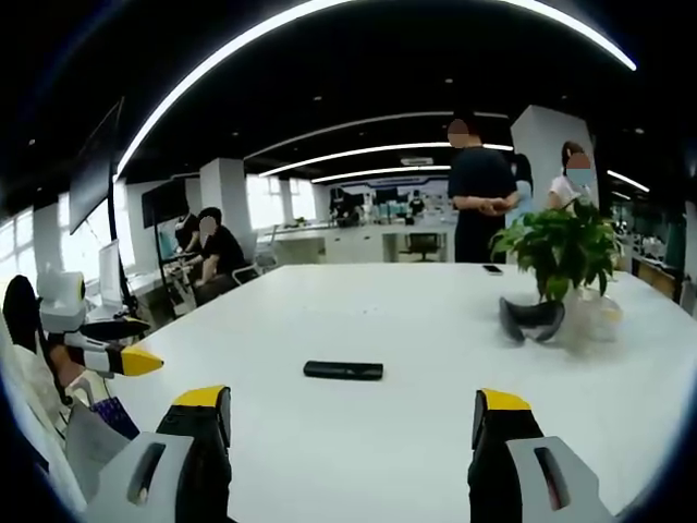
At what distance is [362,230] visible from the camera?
109.91 inches

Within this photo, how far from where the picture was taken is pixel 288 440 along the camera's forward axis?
262 millimetres

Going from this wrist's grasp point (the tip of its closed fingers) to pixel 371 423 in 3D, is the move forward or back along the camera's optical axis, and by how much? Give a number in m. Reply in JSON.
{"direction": "forward", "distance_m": 0.161}

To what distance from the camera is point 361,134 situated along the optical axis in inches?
141.45

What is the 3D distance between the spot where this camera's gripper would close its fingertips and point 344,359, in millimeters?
343

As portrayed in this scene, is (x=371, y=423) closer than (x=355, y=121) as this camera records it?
Yes

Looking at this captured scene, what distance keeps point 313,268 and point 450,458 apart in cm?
110.3

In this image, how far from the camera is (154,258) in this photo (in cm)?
250.4

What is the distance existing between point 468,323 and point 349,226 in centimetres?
324.3

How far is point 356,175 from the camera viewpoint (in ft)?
16.168

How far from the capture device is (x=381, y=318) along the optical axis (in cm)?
60.7

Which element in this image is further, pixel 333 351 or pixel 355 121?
pixel 355 121

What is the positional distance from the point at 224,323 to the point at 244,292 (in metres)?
0.293

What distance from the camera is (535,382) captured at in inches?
10.96

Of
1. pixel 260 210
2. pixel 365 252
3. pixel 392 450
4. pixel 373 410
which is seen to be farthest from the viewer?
pixel 260 210

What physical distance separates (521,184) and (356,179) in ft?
13.104

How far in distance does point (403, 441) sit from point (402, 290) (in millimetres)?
586

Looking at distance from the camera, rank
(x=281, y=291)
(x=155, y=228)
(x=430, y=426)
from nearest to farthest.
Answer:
(x=430, y=426) < (x=281, y=291) < (x=155, y=228)

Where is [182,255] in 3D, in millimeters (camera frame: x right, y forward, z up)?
(-1516, 1676, 221)

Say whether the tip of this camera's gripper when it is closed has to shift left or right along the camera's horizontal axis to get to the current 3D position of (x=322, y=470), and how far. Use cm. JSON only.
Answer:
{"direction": "left", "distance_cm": 4.5}

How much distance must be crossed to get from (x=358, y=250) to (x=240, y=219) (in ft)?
7.693

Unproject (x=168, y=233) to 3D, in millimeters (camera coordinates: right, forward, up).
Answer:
(-1524, 1461, 388)

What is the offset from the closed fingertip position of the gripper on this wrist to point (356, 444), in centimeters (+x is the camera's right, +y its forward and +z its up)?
(-0.2, 12.7, -16.8)

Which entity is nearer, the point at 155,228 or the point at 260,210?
the point at 155,228

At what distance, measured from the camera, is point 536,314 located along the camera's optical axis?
1.331 ft

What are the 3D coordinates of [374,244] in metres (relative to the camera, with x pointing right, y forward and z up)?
(0.298, 2.780, 0.431)

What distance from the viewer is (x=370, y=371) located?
39.1 centimetres
